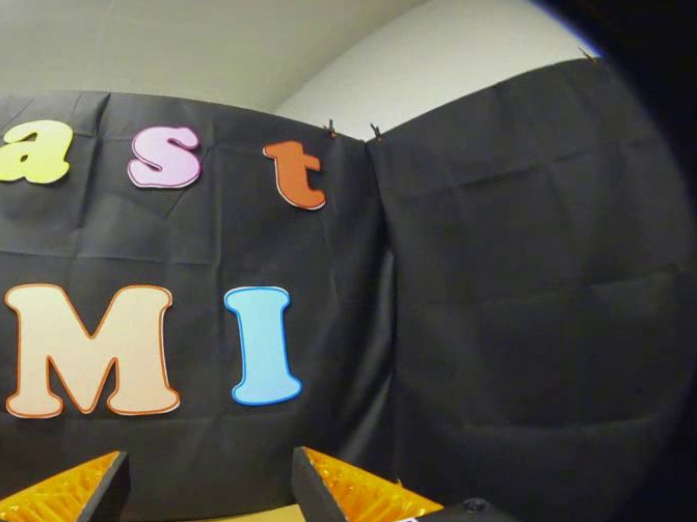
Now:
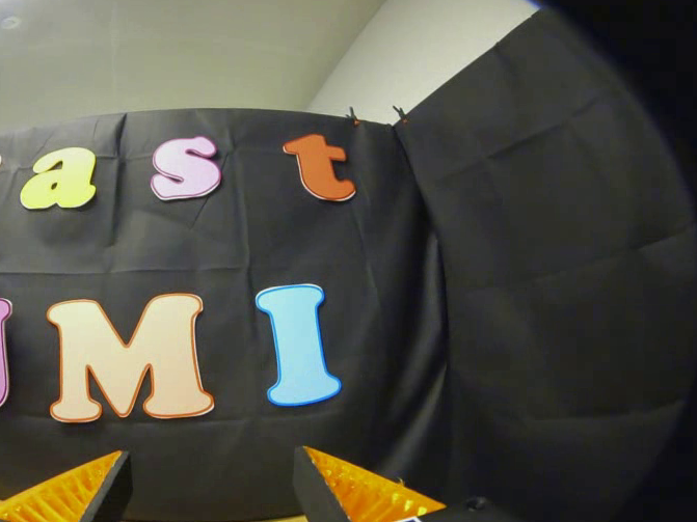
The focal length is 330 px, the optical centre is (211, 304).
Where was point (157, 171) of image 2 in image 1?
[135, 157]
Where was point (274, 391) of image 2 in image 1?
[238, 391]
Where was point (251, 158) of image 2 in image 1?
[232, 156]
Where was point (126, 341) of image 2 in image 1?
[91, 332]
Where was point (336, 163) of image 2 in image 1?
[310, 172]
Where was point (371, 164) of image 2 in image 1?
[342, 177]
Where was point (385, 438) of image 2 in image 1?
[337, 439]
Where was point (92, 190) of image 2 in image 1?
[65, 167]
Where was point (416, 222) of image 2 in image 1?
[376, 237]
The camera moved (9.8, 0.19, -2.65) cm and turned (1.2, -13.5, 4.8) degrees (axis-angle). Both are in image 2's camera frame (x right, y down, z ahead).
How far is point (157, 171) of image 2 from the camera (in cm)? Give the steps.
Same point in image 1: (135, 157)
Lens distortion: too large to triangulate
Depth ~ 80.1 cm
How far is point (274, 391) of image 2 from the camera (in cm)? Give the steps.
Same point in image 1: (238, 391)
Lens distortion: too large to triangulate
Depth ~ 67.6 cm
